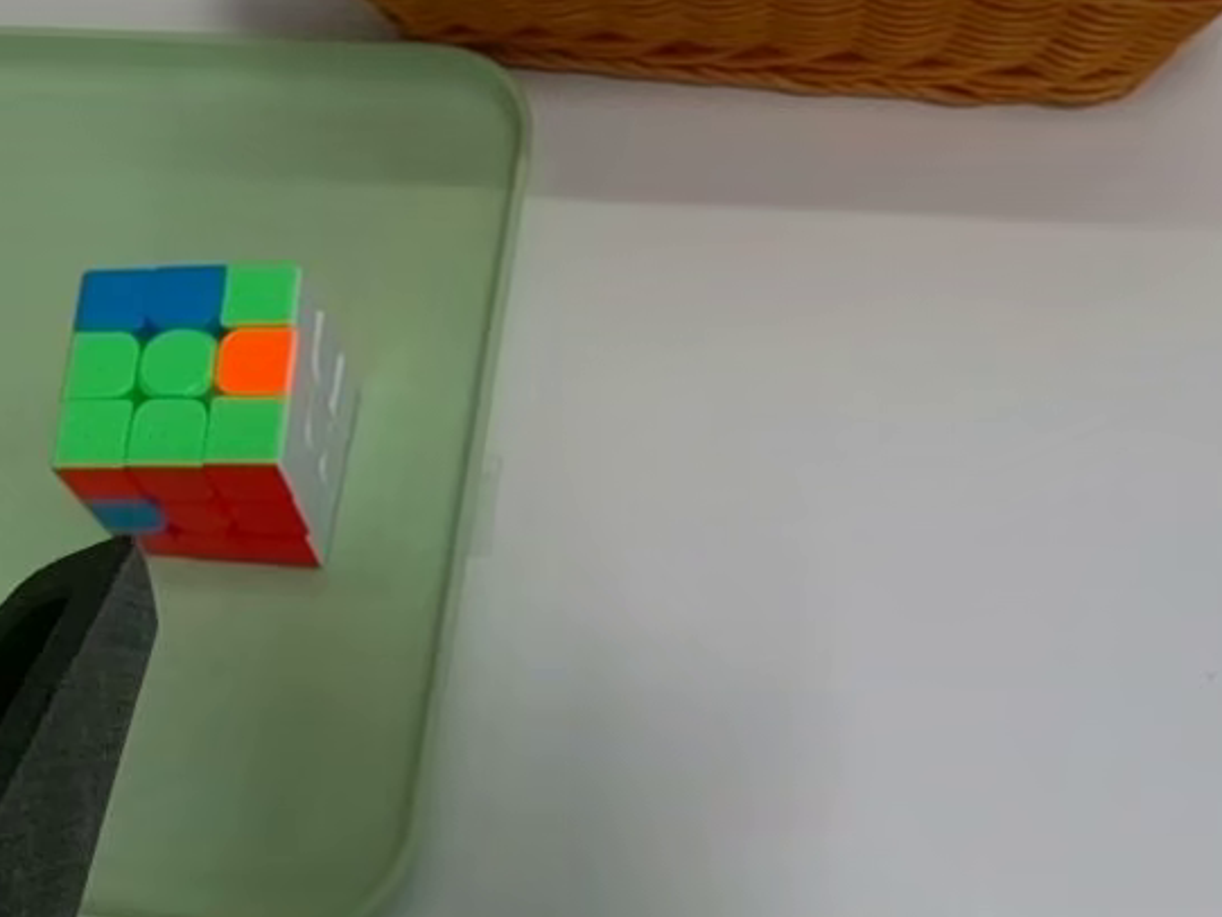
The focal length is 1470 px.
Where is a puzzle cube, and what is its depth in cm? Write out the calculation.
Pixel: (211, 394)
Opposite edges: (191, 557), (220, 265)
Span in the image = √((220 - 191)² + (557 - 265)²) = 293 px
Physical span ≈ 7.5 cm
Distance from the camera = focal length × physical span / span in the image = 1470 × 7.5 / 293 = 37.6 cm
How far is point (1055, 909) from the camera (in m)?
0.345
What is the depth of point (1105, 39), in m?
0.386
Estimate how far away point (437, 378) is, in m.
0.408
